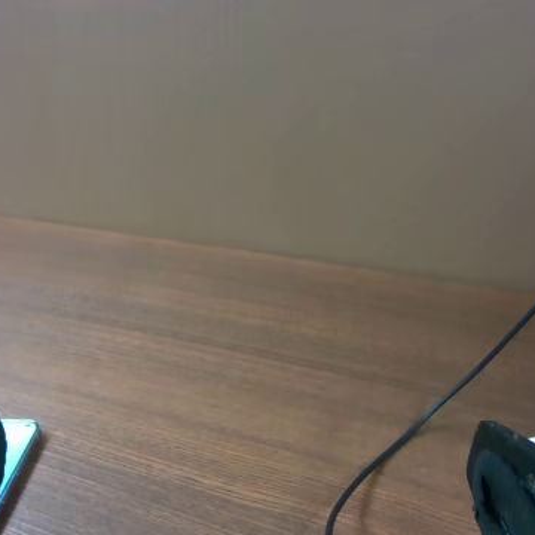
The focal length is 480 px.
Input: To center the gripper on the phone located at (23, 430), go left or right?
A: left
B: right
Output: A
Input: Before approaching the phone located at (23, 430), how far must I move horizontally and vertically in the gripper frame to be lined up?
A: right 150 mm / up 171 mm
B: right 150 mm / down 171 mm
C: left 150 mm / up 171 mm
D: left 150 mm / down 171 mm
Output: D
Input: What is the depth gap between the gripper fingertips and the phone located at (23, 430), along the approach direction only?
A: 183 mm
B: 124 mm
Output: A
